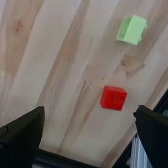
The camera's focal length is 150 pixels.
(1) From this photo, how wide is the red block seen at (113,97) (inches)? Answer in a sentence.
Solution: The width across the red block seen at (113,97) works out to 1.4 in.
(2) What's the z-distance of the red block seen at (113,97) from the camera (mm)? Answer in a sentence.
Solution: The red block seen at (113,97) appears at a camera distance of 224 mm.
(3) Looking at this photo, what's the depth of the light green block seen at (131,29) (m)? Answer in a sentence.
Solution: In this image, the depth of the light green block seen at (131,29) is roughly 0.185 m.
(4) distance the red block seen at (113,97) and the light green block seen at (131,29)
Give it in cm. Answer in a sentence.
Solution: The segment joining the red block seen at (113,97) and the light green block seen at (131,29) has a length of 9.7 cm.
